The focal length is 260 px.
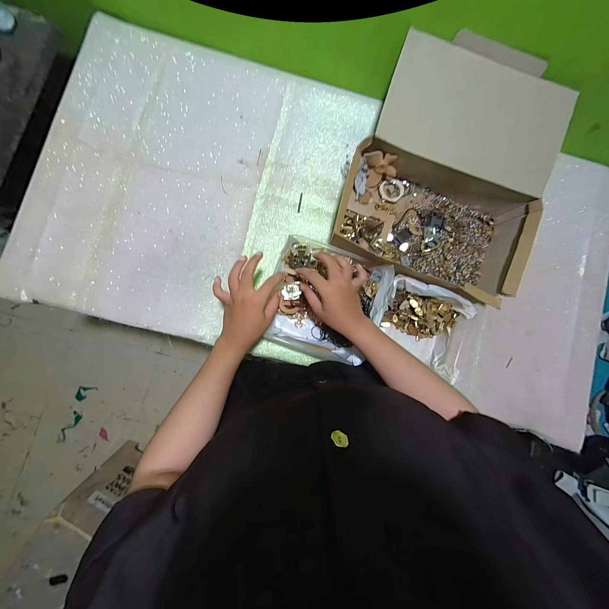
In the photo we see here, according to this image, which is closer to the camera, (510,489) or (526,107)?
(510,489)

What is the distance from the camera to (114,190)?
515mm

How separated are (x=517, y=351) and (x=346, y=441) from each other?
533 millimetres

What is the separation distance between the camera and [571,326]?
53.0cm

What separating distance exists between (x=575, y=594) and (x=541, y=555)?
0.057 feet

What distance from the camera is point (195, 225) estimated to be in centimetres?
51.9

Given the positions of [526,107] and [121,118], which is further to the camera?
[121,118]

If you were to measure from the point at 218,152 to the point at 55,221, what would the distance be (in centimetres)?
33.8

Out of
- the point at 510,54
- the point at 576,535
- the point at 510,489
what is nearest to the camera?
the point at 576,535

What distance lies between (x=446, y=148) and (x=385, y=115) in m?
0.119

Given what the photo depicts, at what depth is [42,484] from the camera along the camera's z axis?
1.103m

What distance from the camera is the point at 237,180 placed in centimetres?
53.1

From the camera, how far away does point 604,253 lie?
0.537m

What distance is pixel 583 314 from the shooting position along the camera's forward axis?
0.531m

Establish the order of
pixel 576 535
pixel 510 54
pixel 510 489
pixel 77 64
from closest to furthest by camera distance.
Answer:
pixel 576 535
pixel 510 489
pixel 510 54
pixel 77 64

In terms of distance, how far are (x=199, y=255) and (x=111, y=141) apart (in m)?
0.288

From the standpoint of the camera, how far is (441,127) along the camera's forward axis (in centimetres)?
43.8

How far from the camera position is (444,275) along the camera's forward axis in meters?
0.512

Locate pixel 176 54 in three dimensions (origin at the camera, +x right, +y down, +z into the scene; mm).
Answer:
(-264, -517, 534)

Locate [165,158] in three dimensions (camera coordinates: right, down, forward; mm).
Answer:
(-283, -297, 527)

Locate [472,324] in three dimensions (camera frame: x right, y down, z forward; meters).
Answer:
(0.353, 0.043, 0.542)

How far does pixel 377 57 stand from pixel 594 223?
0.561m

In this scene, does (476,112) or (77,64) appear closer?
(476,112)
